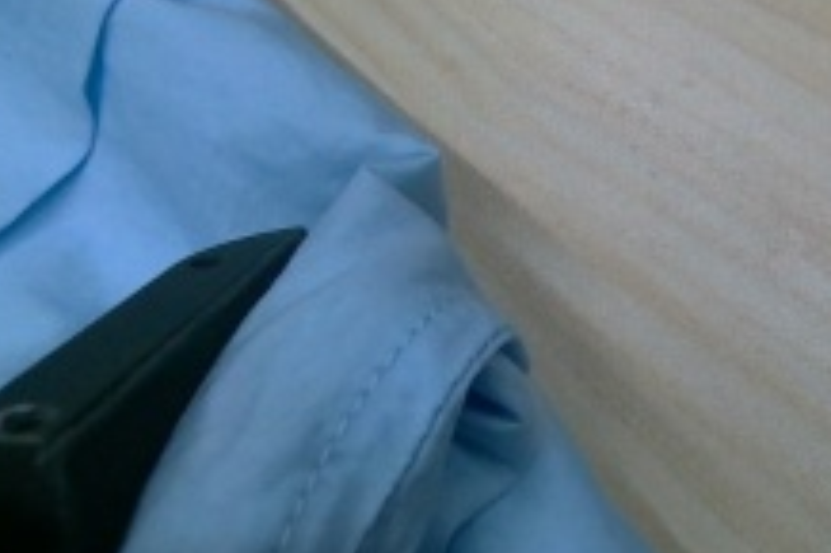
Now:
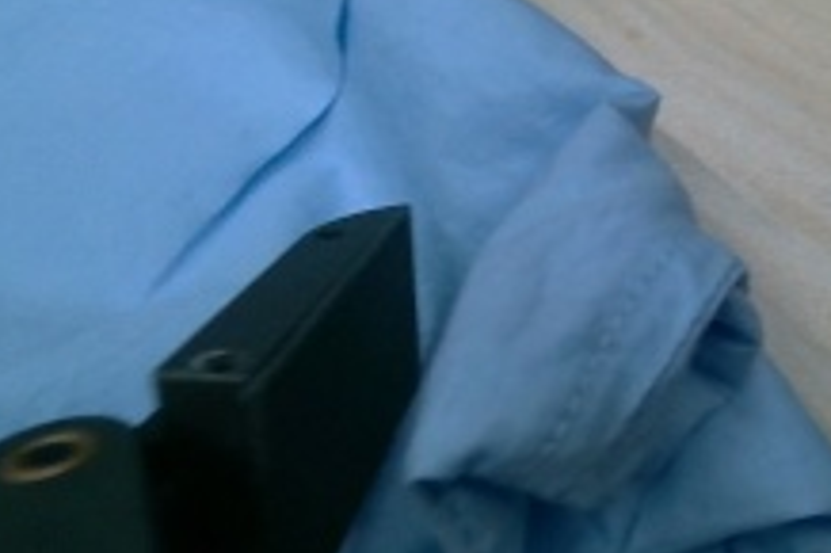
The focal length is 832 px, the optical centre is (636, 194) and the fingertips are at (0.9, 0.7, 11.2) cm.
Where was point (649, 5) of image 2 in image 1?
[469, 30]
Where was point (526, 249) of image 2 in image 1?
[256, 352]
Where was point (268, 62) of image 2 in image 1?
[4, 123]
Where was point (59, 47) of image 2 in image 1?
out of view
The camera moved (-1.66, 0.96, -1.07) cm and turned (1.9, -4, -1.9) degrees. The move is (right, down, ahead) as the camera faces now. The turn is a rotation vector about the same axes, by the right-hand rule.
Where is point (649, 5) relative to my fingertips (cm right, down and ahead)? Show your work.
In image 1: (469, 30)
Lens distortion: small
Without the rotation = (469, 30) rotated by (-1.9, 4, 1.9) degrees = (534, 56)
Shift in x = 534 − 649 = -115 px
Pixels from centre = 534 − 636 = -102 px
Depth = (focal length × move right − pixels from centre × move ahead) ÷ shift = (832 × (-1.66) − (-102) × (-1.07)) ÷ (-115) = (-1381.12 − 109.14) ÷ (-115) = -1490.26 ÷ (-115) = 13.0 cm
Right of the camera = (x − centre x) × depth ÷ focal length = (649 − 636) × 13.0 ÷ 832 = 0.2 cm
Down from the camera = (y − centre y) × depth ÷ focal length = (5 − 194) × 13.0 ÷ 832 = -3.0 cm
Offset = (right, down, depth) − fingertips = (0.2, -3.0, 13.0) − (0.9, 0.7, 11.2) = (-0.7, -3.7, 1.8) cm
Between the fingers? no
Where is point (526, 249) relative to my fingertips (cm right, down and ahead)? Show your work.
In image 1: (256, 352)
Lens distortion: small
Without the rotation = (256, 352) rotated by (-1.9, 4, 1.9) degrees = (317, 364)
Shift in x = 317 − 526 = -209 px
Pixels from centre = 317 − 636 = -319 px
Depth = (focal length × move right − pixels from centre × move ahead) ÷ shift = (832 × (-1.66) − (-319) × (-1.07)) ÷ (-209) = (-1381.12 − 341.33) ÷ (-209) = -1722.45 ÷ (-209) = 8.2 cm
Right of the camera = (x − centre x) × depth ÷ focal length = (526 − 636) × 8.2 ÷ 832 = -1.1 cm
Down from the camera = (y − centre y) × depth ÷ focal length = (249 − 194) × 8.2 ÷ 832 = 0.5 cm
Offset = (right, down, depth) − fingertips = (-1.1, 0.5, 8.2) − (0.9, 0.7, 11.2) = (-2.0, -0.2, -3.0) cm
Between the fingers? maybe
